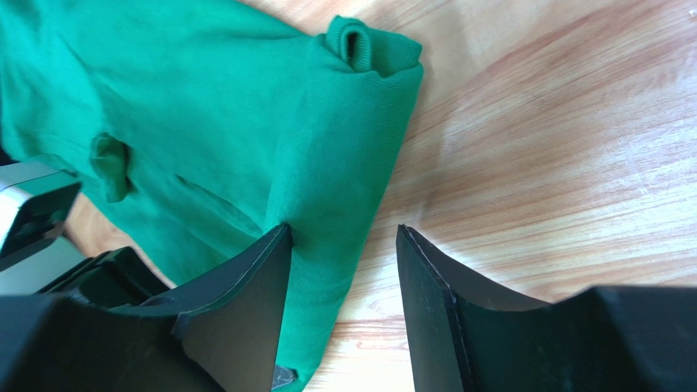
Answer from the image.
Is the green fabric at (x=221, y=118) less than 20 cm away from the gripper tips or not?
yep
